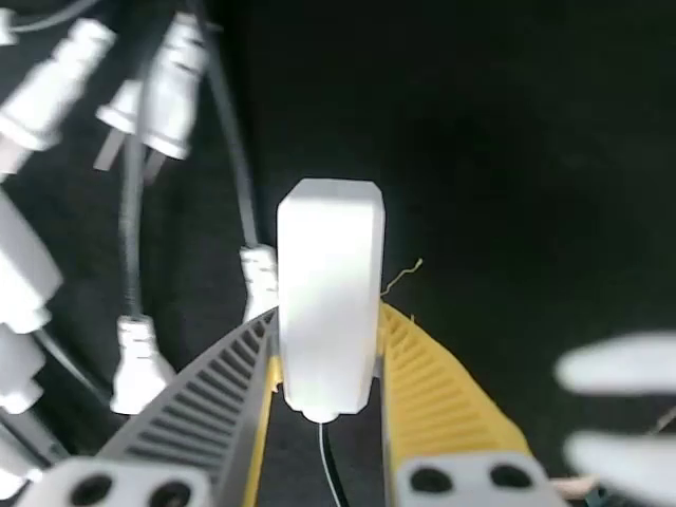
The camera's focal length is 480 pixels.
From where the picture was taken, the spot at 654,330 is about 7 inches away.
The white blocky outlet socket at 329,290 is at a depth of 4 inches.
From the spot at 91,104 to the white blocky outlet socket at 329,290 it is 4 inches.
